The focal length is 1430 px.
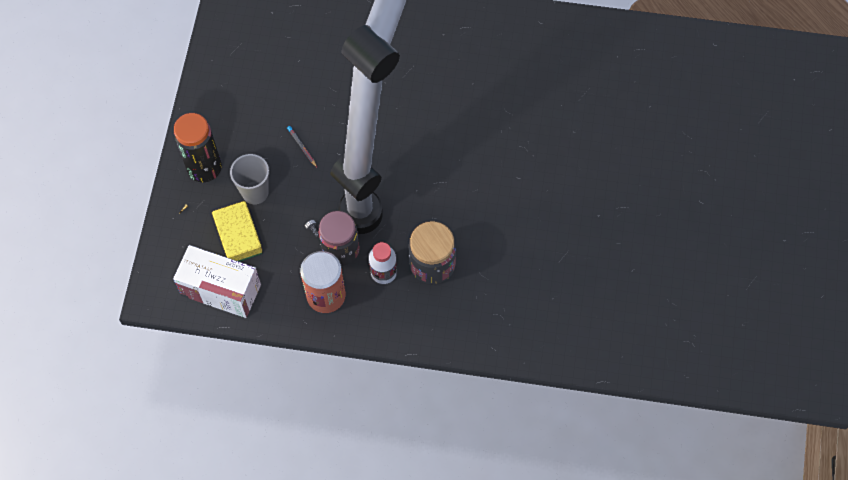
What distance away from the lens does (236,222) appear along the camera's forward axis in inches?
96.63

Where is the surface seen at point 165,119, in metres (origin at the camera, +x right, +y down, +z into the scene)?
(-0.646, -0.301, 3.572)

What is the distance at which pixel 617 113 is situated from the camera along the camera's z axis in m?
2.566

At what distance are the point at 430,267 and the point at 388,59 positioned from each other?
17.63 inches

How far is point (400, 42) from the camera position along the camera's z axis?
8.629ft

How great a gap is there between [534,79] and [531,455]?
3.274 ft

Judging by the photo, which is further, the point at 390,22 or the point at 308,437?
the point at 308,437

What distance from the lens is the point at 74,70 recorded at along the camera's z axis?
363.1 centimetres

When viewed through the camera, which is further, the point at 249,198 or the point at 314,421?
the point at 314,421

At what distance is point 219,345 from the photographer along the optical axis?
333.4cm

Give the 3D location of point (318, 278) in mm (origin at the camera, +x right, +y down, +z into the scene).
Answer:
(-171, 62, 2315)

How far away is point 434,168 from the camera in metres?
2.527

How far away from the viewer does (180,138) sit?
238.4cm

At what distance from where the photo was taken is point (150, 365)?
331.6cm

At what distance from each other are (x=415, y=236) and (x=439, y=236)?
40mm

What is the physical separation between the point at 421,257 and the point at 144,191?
4.386 feet

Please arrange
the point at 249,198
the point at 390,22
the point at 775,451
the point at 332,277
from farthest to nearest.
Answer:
the point at 775,451 > the point at 249,198 > the point at 332,277 > the point at 390,22
